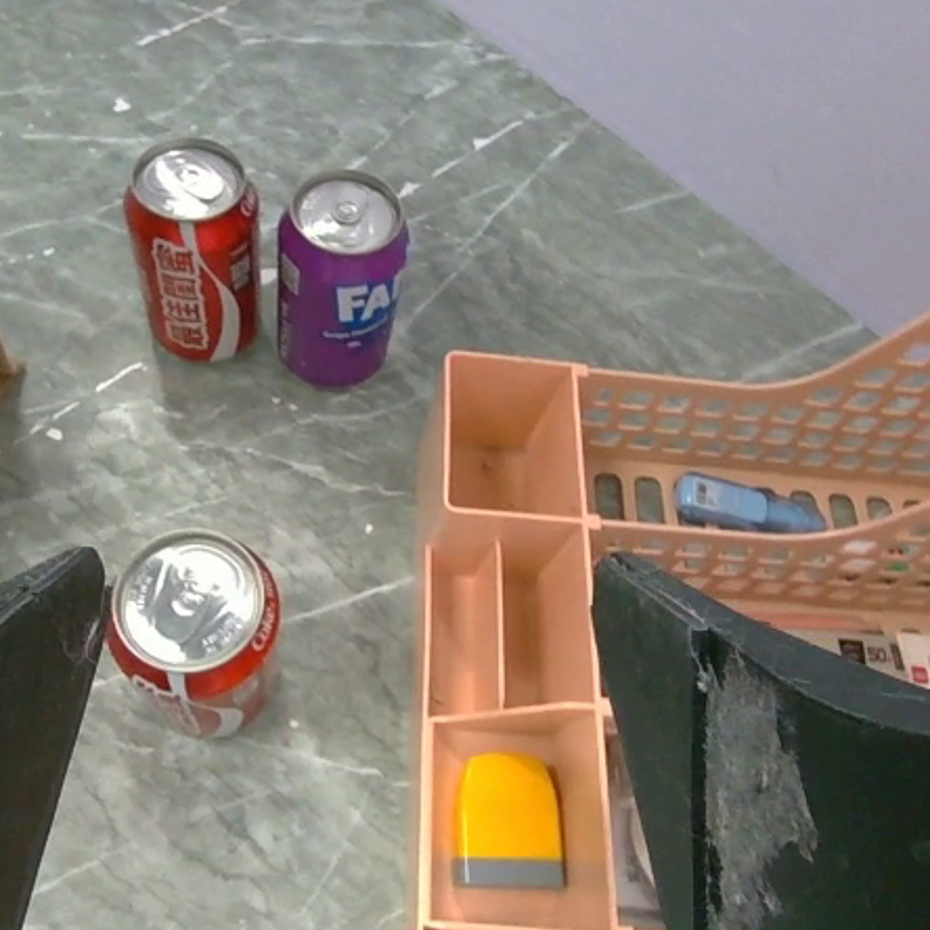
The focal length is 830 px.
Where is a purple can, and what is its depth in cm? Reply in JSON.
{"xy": [344, 225], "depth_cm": 38.9}
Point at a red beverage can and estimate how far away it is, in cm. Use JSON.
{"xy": [193, 618], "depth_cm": 29.4}
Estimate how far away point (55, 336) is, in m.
0.474
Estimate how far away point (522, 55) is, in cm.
63.3
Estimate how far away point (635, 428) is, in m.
0.443
